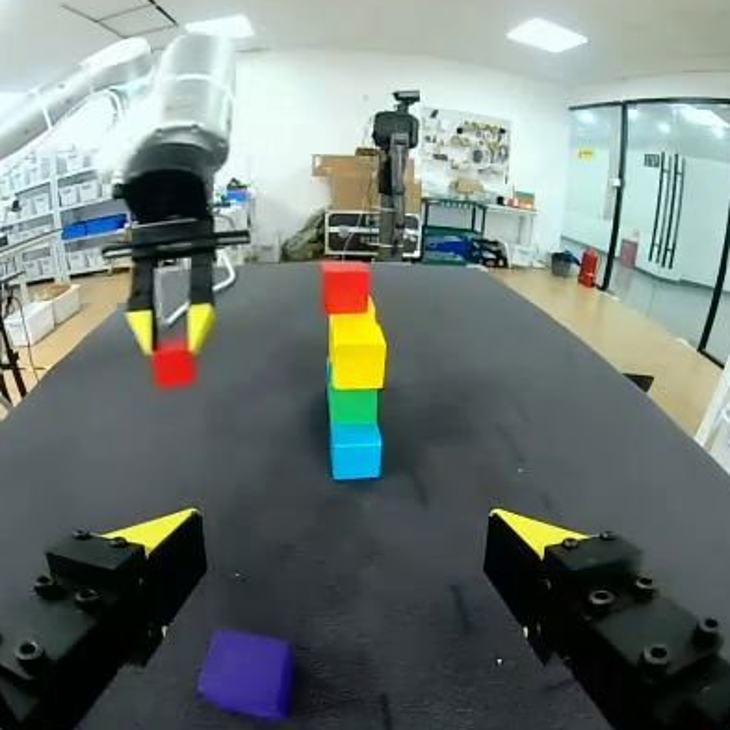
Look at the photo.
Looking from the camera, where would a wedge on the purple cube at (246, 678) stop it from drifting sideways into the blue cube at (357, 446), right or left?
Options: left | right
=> right
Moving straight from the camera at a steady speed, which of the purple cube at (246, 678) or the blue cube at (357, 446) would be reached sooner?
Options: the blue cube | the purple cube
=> the purple cube
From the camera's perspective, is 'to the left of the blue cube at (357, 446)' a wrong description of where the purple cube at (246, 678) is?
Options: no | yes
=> no
